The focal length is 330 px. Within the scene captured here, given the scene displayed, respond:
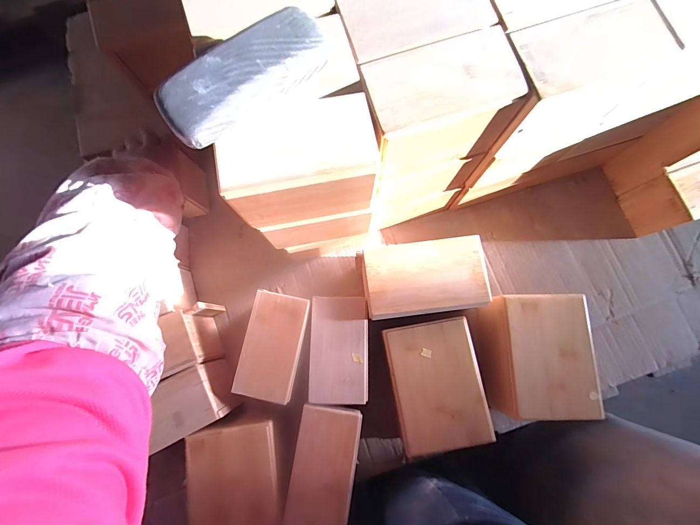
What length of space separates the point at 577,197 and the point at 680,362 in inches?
12.50

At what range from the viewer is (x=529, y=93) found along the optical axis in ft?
1.01

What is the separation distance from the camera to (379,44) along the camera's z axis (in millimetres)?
315

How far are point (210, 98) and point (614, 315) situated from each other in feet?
2.20

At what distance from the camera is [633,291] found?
56.0 centimetres

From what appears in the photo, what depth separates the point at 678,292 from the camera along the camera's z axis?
559mm

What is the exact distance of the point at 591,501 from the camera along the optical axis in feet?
1.39

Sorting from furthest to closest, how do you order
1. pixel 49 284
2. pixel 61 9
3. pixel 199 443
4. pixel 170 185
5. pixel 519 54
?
pixel 61 9
pixel 199 443
pixel 170 185
pixel 519 54
pixel 49 284

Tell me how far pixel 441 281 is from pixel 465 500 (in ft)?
0.81

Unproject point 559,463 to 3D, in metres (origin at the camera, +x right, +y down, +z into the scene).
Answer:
(0.319, 0.306, 0.498)

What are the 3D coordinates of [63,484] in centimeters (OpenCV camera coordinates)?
(-11.8, 9.2, 13.5)

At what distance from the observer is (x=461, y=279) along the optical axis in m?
0.45

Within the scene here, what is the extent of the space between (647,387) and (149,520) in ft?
3.12

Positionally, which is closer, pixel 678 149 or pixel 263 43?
pixel 263 43

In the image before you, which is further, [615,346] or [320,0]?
[615,346]

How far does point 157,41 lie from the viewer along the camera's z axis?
48.0cm

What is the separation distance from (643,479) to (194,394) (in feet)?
1.87

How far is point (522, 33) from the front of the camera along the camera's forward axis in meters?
0.31

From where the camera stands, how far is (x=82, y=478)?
0.466 feet

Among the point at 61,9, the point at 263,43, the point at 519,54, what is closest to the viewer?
the point at 263,43

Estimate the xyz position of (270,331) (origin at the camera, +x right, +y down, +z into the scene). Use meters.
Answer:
(-0.111, 0.097, 0.458)

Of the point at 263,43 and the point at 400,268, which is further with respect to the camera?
the point at 400,268

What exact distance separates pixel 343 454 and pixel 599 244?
553mm
